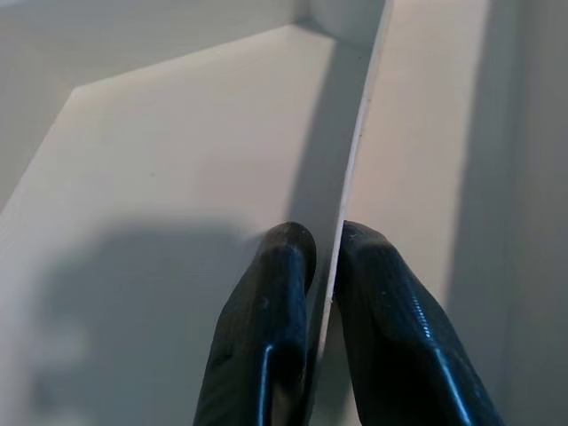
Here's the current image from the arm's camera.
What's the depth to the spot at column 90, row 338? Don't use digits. Twelve centimetres.
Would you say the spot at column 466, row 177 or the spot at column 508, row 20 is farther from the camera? The spot at column 508, row 20.
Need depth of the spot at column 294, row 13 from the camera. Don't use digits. Fifteen centimetres.
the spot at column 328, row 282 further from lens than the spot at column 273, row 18 No.
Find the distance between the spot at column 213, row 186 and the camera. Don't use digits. Fourteen centimetres.
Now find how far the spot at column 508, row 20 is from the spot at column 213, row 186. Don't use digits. Thirteen centimetres.
